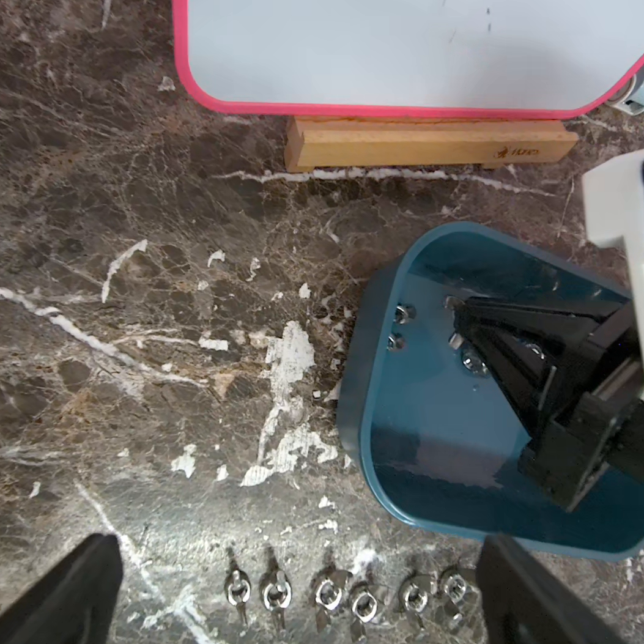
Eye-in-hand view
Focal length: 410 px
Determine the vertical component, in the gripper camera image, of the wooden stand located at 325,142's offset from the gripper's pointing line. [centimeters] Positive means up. 7.0
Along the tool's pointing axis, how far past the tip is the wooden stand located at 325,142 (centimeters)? 17.2
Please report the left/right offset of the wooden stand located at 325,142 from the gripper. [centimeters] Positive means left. -1.5
